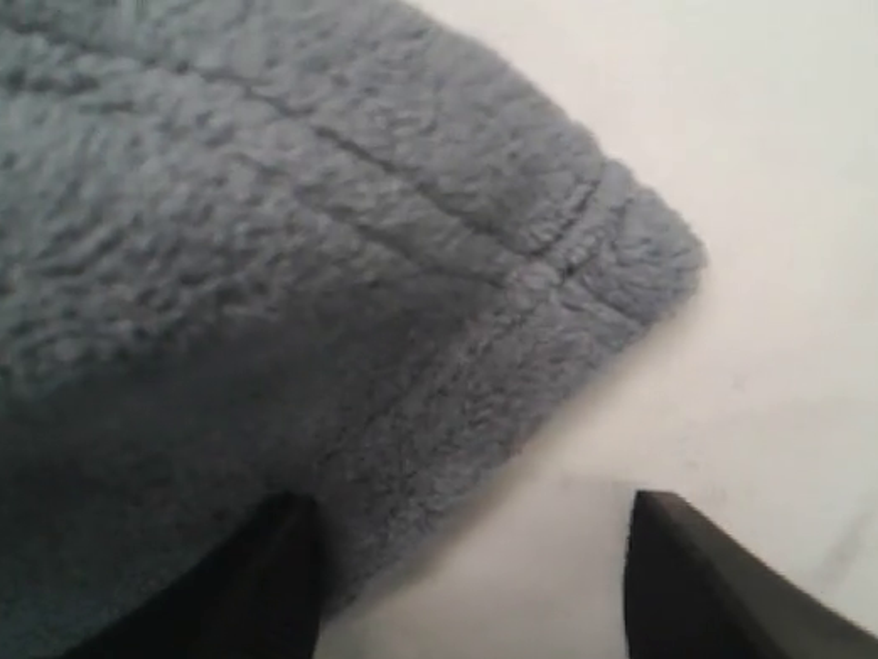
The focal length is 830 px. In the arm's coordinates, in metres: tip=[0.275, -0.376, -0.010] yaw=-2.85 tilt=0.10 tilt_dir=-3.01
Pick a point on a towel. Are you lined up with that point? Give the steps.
Towel: pixel (184, 255)
Going straight down, the gripper lands at: (474, 565)
Error right in the image ≈ -0.034 m
Error up in the image ≈ 0.051 m
Image right, in the arm's axes = (cos(yaw), sin(yaw)) = (cos(-2.85), sin(-2.85)) = (-0.958, -0.287)
Image up, in the arm's axes = (-sin(yaw), cos(yaw)) = (0.287, -0.958)
Move = error right * image right + error up * image up = -0.034 * (-0.958, -0.287) + 0.051 * (0.287, -0.958) = (0.047, -0.039) m
Goal = tip + move = (0.275, -0.376) + (0.047, -0.039) = (0.322, -0.415) m
Distance to move = sqrt(0.047^2 + (-0.039)^2) = 0.061 m
Lined up (within 0.02 m)? 0.061 >= 0.02, so no
